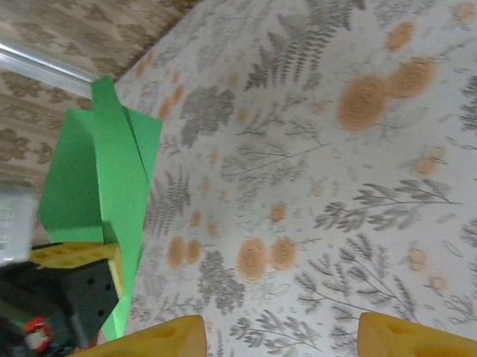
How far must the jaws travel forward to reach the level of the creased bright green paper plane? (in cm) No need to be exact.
16 centimetres.
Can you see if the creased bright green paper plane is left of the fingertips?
Yes.
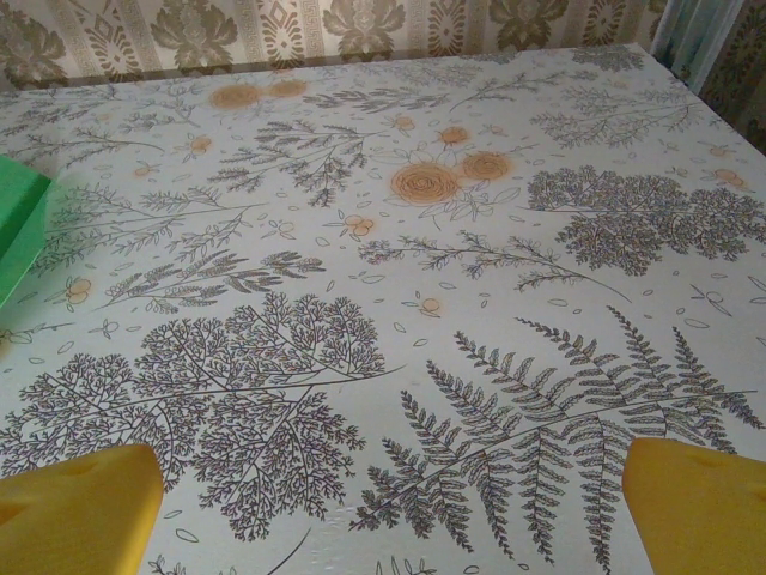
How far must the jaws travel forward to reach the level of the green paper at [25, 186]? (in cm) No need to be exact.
20 centimetres.
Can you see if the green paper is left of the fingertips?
Yes.
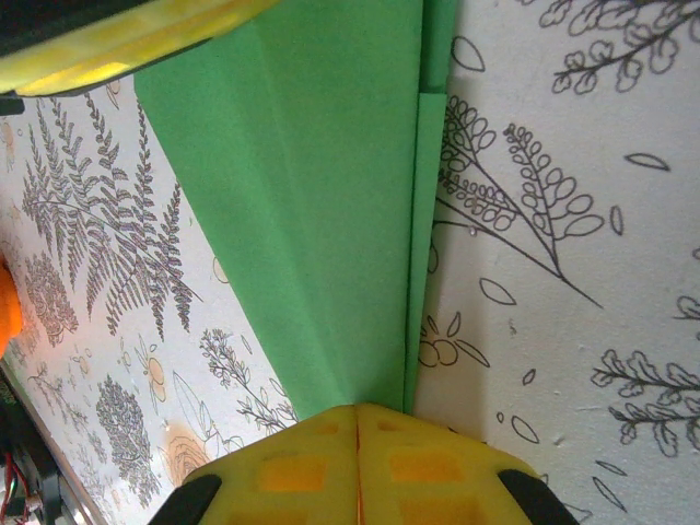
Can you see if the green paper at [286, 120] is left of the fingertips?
Yes.
